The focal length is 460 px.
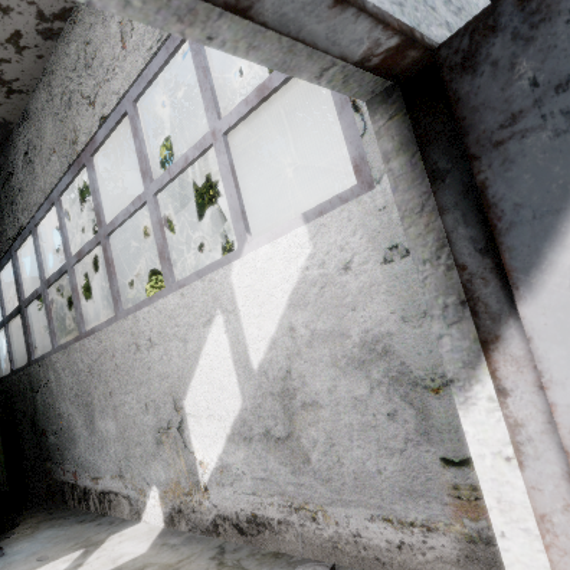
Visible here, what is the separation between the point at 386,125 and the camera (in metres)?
1.14

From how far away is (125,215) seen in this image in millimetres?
5573

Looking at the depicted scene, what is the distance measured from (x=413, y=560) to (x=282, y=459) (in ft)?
4.00

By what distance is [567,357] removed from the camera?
85 cm

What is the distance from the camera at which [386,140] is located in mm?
1137

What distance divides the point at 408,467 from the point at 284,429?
3.63 ft

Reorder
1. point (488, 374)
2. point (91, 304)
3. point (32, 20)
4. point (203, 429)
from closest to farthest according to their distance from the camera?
point (488, 374) < point (203, 429) < point (32, 20) < point (91, 304)

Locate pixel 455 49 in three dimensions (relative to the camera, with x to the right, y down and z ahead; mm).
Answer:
(315, -446, 947)

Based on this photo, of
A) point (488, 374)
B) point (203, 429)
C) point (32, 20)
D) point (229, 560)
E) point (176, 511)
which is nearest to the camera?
point (488, 374)

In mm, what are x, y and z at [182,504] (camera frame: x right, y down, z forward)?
(-1190, 2501, 5028)

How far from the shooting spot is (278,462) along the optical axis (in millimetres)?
3969

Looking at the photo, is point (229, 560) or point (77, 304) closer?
point (229, 560)

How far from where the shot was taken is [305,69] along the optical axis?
965mm

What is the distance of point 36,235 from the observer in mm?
7853

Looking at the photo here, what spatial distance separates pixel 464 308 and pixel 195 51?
434cm

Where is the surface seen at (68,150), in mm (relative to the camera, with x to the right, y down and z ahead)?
(-3235, -1984, 6526)

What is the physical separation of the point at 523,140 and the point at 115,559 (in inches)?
210

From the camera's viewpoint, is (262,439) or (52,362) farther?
(52,362)

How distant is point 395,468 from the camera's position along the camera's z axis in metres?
3.23

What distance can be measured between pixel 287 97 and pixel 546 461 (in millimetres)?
9009

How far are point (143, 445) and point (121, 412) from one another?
0.62m

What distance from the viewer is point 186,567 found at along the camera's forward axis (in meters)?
4.03

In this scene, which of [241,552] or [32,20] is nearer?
[241,552]
